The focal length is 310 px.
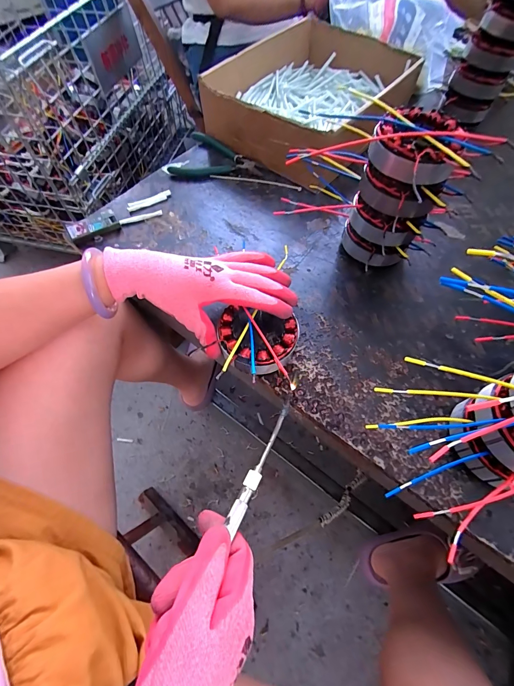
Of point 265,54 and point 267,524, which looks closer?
point 265,54

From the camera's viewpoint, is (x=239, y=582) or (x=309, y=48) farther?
(x=309, y=48)

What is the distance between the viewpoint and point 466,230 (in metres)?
0.45

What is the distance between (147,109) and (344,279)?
3.604 feet

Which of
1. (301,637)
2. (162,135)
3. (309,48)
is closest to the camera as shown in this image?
(309,48)

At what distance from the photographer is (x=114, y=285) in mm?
290

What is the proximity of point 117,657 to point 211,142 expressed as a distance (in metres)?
0.66

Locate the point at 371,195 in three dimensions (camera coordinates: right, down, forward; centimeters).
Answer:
(13.5, -17.4, 36.8)

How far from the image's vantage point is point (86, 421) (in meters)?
0.35

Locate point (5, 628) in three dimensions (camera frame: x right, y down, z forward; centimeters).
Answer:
(-19.8, 22.5, 24.5)

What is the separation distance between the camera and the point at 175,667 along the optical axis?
170 millimetres

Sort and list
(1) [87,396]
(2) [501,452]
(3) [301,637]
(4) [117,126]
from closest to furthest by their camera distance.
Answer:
(2) [501,452] → (1) [87,396] → (3) [301,637] → (4) [117,126]

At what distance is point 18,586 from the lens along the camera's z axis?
0.26 metres

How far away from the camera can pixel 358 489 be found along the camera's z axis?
2.675 ft

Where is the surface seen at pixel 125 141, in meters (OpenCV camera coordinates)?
(-0.417, -0.636, 0.983)

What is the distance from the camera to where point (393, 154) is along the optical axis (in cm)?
29.6

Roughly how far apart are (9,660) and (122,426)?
2.198 ft

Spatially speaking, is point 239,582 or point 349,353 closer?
point 239,582

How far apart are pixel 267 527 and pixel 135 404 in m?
0.49

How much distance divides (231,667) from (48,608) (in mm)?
177

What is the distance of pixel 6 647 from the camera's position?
238 millimetres

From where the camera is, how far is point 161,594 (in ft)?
0.68

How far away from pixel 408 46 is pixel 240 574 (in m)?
0.84
